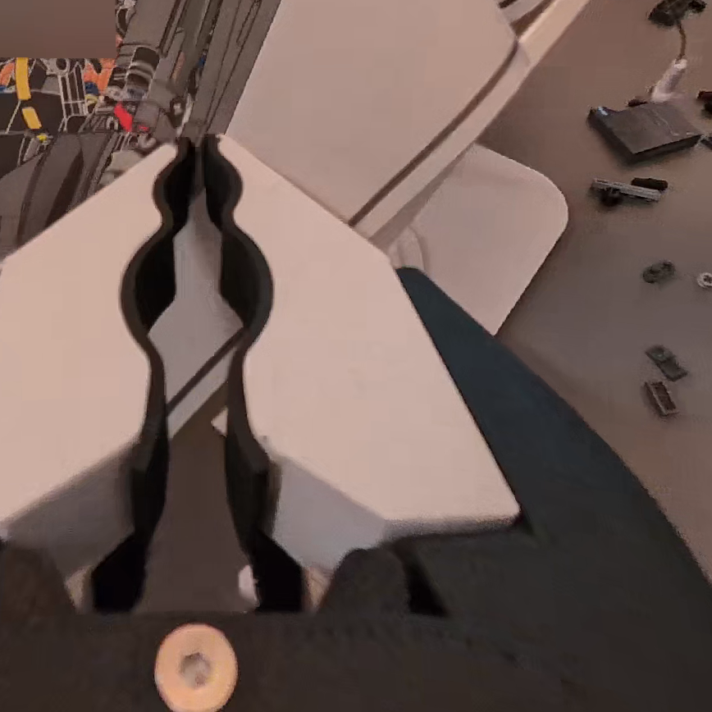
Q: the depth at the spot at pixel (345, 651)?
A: 5.7 cm
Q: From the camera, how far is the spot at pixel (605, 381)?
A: 36.3 cm
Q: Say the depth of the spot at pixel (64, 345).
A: 7.8 cm
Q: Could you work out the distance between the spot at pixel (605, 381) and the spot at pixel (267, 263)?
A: 29.7 cm
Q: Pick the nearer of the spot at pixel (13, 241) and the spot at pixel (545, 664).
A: the spot at pixel (545, 664)
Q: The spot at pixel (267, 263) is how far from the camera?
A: 9.5 cm
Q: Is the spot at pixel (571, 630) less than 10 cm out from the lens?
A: yes
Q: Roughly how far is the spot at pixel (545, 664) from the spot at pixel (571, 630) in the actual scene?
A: 0.4 cm
